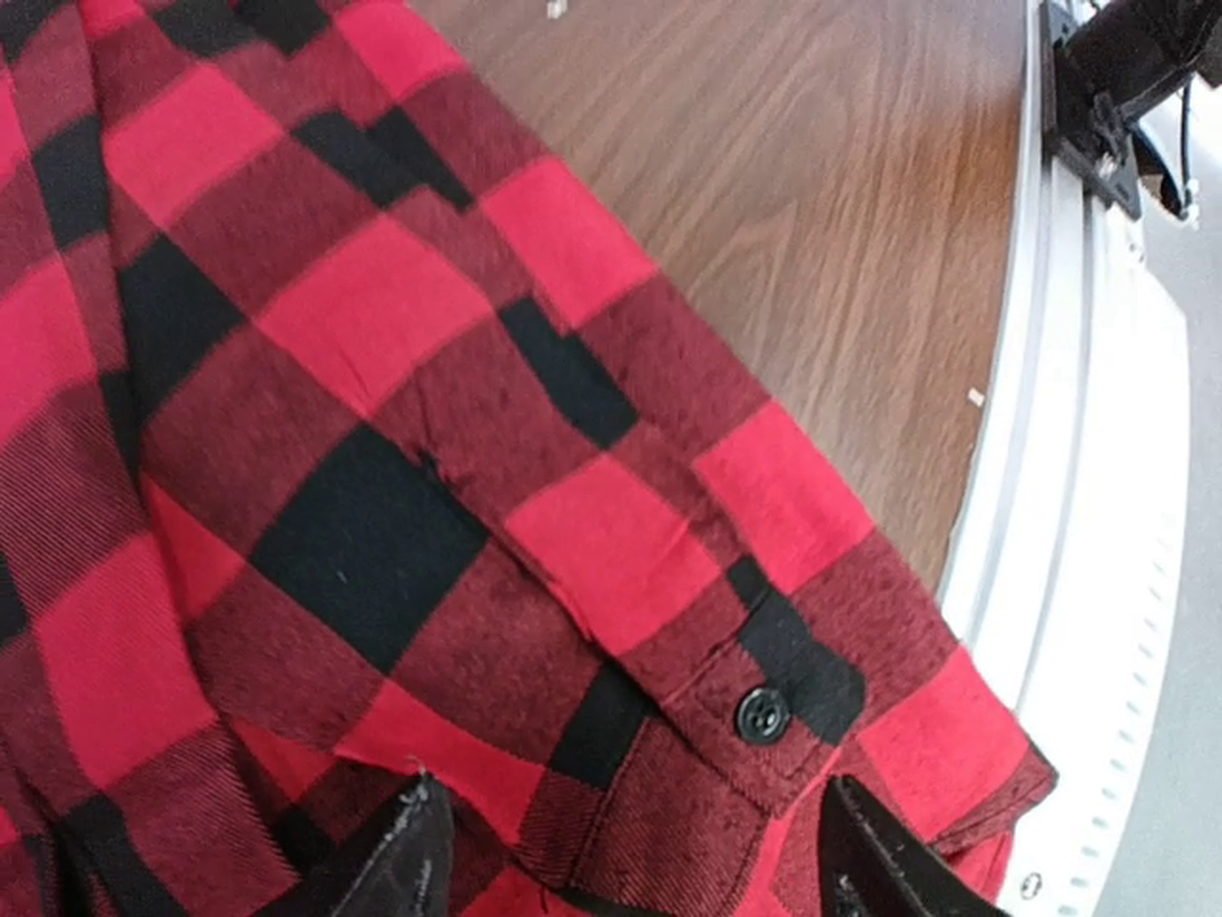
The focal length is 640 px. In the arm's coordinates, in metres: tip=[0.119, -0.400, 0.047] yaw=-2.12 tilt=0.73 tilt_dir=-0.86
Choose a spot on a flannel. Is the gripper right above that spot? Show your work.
Flannel: at (392, 482)
Where the gripper would land: (597, 779)
Gap right in the image ≈ -0.042 m
Gap up in the image ≈ 0.057 m
Image right, in the arm's axes = (cos(yaw), sin(yaw)) = (cos(-2.12), sin(-2.12)) = (-0.522, -0.853)
Image up, in the arm's axes = (-sin(yaw), cos(yaw)) = (0.853, -0.522)
Move = gap right × image right + gap up × image up = -0.042 × (-0.522, -0.853) + 0.057 × (0.853, -0.522) = (0.071, 0.006) m
New position = tip + move = (0.119, -0.400) + (0.071, 0.006) = (0.190, -0.394) m
Distance to move = √(0.071² + 0.006²) = 0.071 m
Lined up (within 0.02 m)? 0.071 ≥ 0.02, so no
